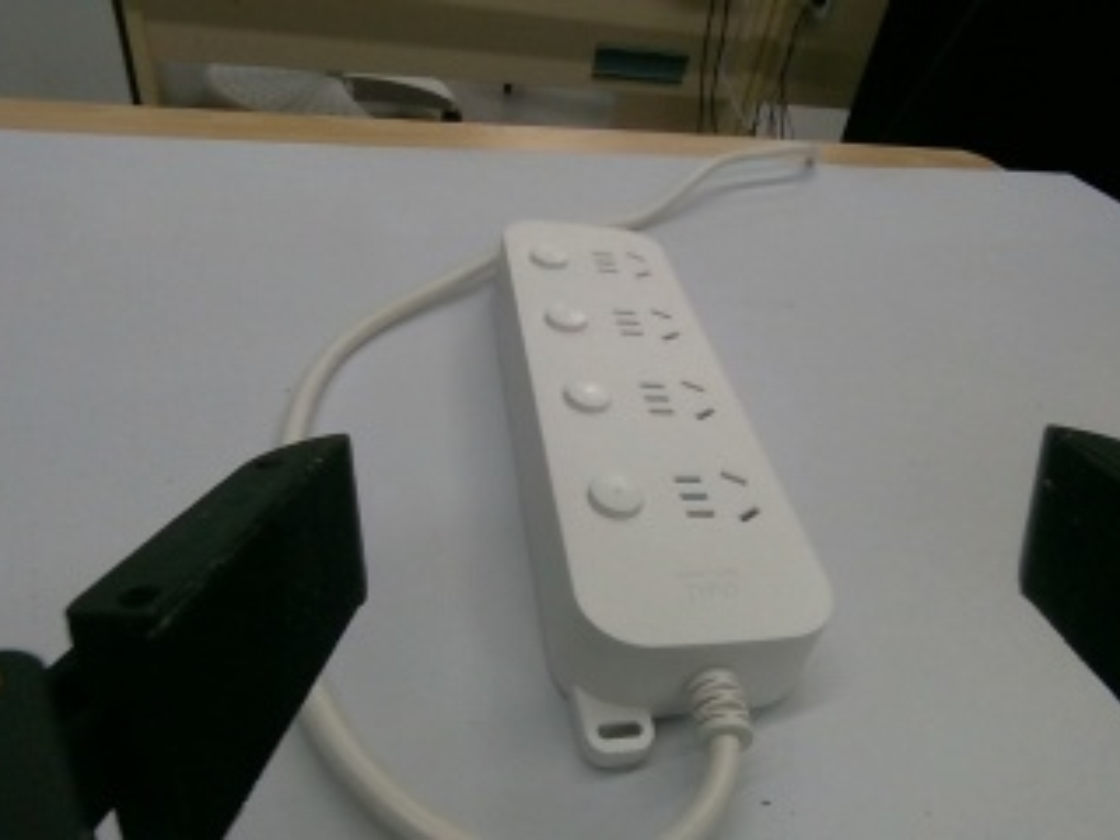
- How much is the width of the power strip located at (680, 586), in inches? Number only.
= 2.9
